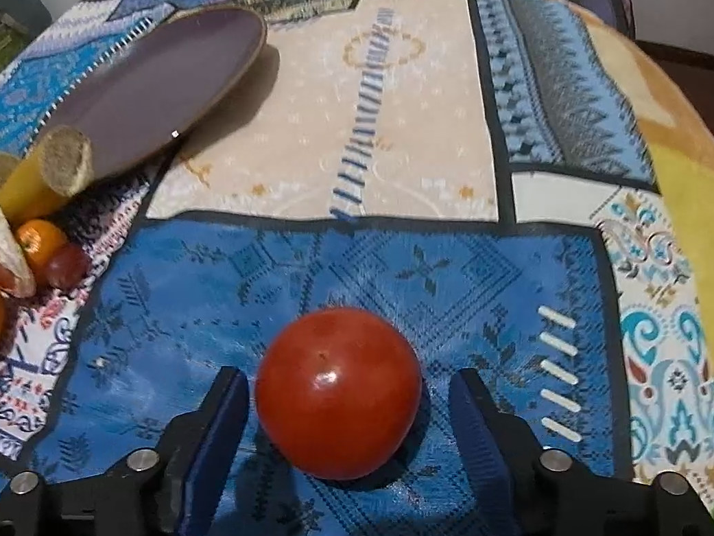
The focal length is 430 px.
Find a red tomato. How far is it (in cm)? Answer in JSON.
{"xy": [337, 421], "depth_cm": 10.0}
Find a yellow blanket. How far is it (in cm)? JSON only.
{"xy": [694, 204], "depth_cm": 16.2}
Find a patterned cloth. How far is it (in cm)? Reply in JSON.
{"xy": [393, 94], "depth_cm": 21.7}
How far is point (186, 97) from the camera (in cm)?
24.3
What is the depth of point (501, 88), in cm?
21.0
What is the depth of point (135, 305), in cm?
15.8
